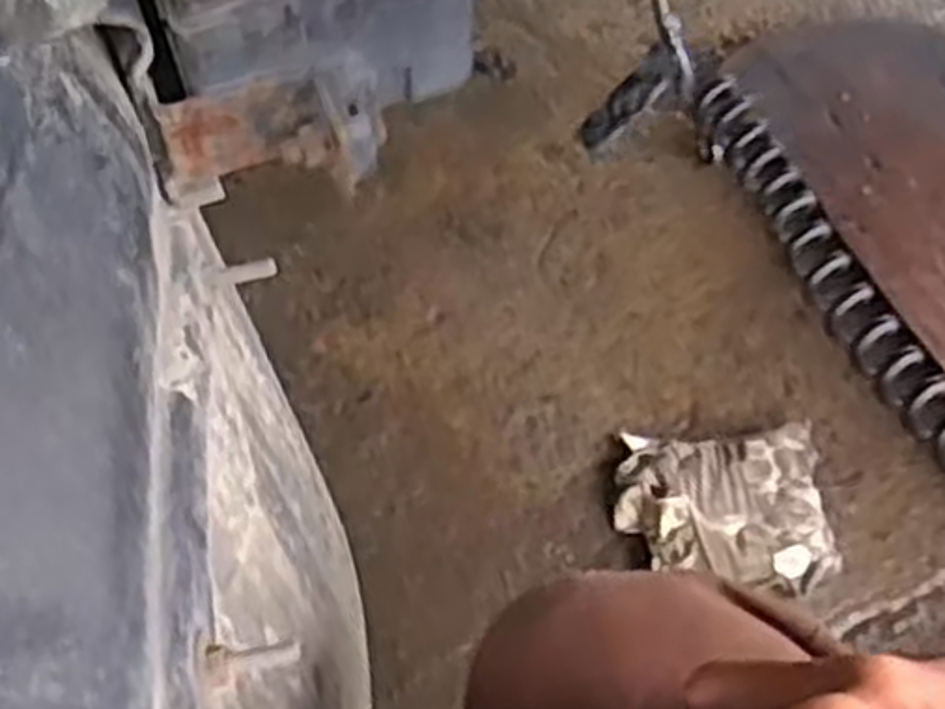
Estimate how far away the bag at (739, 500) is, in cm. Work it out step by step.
Endpoints: (610, 513), (827, 513)
Actual span ≈ 14.3 cm
Apparent span = 827 − 610 = 217 px
Focal length ≈ 1270 px
Depth = focal length × actual span ÷ apparent span = 1270 × 14.3 ÷ 217 = 83.7 cm
